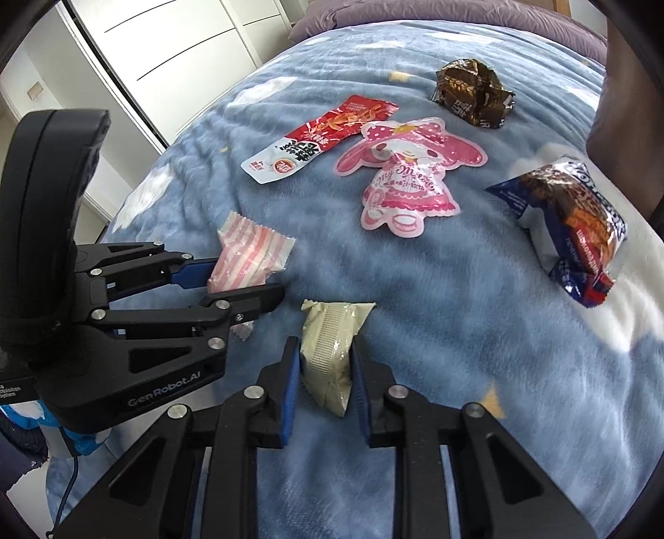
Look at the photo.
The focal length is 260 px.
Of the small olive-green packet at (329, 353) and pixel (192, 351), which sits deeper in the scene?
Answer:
small olive-green packet at (329, 353)
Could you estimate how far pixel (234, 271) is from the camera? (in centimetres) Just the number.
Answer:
13.5
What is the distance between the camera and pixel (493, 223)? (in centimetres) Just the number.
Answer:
11.0
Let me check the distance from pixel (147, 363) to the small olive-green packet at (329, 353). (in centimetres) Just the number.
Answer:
7.5
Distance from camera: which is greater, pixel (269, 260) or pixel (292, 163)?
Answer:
pixel (292, 163)
